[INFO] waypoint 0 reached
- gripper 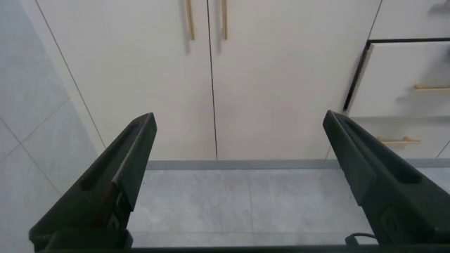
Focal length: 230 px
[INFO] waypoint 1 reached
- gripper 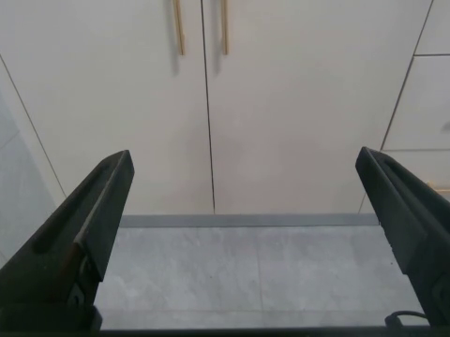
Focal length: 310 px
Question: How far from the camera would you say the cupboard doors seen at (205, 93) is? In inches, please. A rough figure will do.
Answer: around 25 inches

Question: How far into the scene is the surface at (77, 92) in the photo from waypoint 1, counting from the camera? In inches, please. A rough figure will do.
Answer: around 24 inches

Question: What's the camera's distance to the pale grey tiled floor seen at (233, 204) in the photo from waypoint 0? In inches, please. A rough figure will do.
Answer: around 33 inches

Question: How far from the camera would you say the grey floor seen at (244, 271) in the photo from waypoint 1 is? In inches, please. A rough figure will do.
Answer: around 33 inches

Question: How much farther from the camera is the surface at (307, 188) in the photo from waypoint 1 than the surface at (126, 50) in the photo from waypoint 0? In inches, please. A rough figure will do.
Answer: 9 inches

